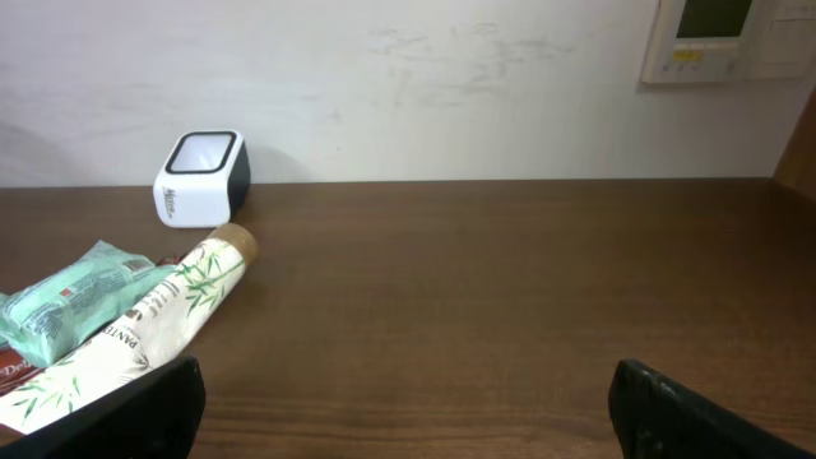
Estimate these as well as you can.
### Pulling the teal packet near (52,314) to centre it in the picture: is the leading edge its left or right side?
right

### Were the photo reflected across its horizontal midline, where would the white barcode scanner end up, right or left?
left

### Suppose the white barcode scanner gets nudged to the left in the picture; would it end up more centred?
no

### Which fits the blank to make this false, farther from or closer to: 'the white barcode scanner is ___ the camera than the teal packet near (52,314)'?
closer to

### Tearing strips off a print of this image starting at its bottom, which of the white barcode scanner or the teal packet near (52,314) is torn away first?
the teal packet

### If the camera rolled a half turn around its lens axis, which side of the image would the teal packet near (52,314) be on, left or right?
right

